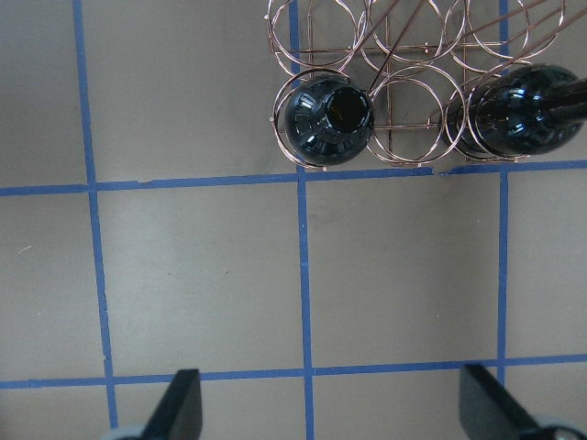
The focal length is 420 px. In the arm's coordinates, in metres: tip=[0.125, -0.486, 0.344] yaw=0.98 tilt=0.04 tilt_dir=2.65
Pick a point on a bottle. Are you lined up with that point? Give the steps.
Bottle: pixel (528, 112)
Spot straight below the gripper: (307, 252)
Error right in the picture ≈ 0.163 m
Error up in the picture ≈ 0.129 m
Picture right, in the arm's axes = (cos(yaw), sin(yaw)) = (cos(0.98), sin(0.98)) = (0.557, 0.830)
Picture up, in the arm's axes = (-sin(yaw), cos(yaw)) = (-0.830, 0.557)
Move = error right × picture right + error up × picture up = 0.163 × (0.557, 0.830) + 0.129 × (-0.830, 0.557) = (-0.016, 0.207) m
New position = tip + move = (0.125, -0.486) + (-0.016, 0.207) = (0.109, -0.279) m
Length of the move = √((-0.016)² + 0.207²) = 0.208 m
Lined up (within 0.02 m)? 0.208 ≥ 0.02, so no
